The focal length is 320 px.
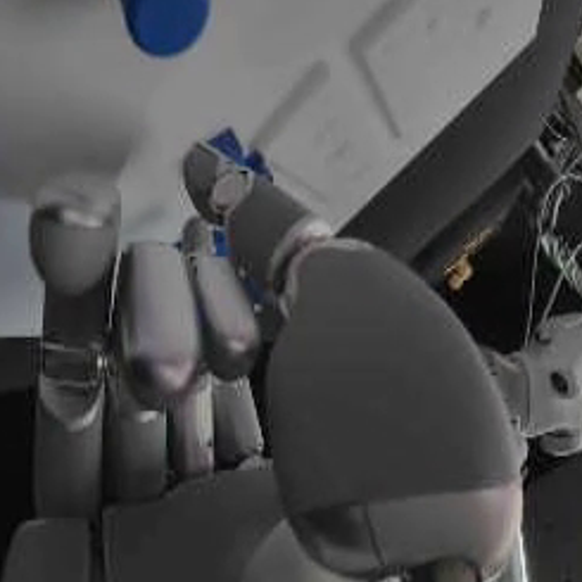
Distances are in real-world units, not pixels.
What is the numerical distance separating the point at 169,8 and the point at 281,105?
10.8 centimetres

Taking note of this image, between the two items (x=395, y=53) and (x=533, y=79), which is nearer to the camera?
(x=395, y=53)

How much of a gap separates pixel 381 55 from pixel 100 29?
13.0 cm

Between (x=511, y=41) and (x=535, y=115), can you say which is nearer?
(x=511, y=41)

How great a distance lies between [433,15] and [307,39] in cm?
7.4

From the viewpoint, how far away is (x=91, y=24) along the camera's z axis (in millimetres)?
70

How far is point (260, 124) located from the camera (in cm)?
15.0

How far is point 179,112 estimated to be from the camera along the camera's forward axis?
0.118 meters

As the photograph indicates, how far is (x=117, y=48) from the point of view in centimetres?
8.1

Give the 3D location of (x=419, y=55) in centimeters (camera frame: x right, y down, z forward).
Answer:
(7.6, -10.8, 15.8)

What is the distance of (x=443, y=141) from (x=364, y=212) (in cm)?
10.0

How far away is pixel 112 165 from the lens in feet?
0.381

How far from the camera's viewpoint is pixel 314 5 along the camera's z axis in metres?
0.111

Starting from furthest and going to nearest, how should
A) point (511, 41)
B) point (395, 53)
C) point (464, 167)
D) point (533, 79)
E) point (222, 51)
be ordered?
point (464, 167)
point (533, 79)
point (511, 41)
point (395, 53)
point (222, 51)

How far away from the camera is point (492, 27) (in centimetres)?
16.7

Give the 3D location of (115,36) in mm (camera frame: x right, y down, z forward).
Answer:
(-54, -64, 77)

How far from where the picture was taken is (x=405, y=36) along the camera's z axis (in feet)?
0.455

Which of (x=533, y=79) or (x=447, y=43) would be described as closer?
(x=447, y=43)

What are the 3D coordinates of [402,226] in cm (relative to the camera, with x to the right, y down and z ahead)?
(16.3, -7.4, 44.4)

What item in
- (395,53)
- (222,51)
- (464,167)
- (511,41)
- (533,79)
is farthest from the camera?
(464,167)

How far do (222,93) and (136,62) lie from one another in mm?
41

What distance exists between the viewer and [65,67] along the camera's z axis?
7.3cm

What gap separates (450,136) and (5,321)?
0.388 metres
